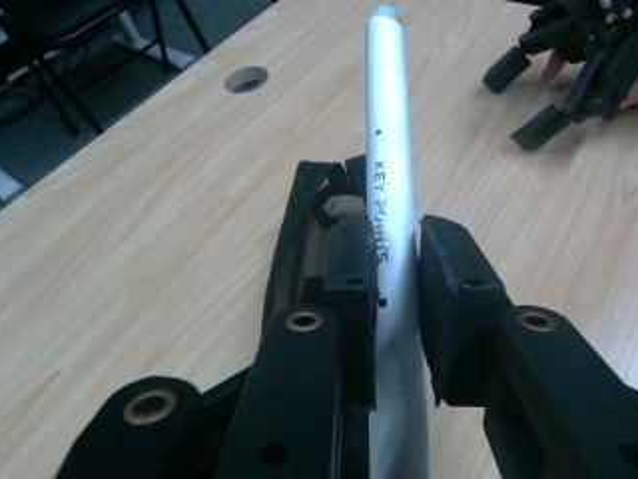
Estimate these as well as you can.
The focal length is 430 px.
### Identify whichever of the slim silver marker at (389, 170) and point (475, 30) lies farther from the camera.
point (475, 30)

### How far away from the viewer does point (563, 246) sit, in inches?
11.4

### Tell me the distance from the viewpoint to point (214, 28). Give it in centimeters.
180.4

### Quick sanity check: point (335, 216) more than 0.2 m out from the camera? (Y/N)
Y

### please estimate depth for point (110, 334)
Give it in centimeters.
32.3

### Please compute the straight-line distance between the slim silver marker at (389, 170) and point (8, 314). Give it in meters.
0.360

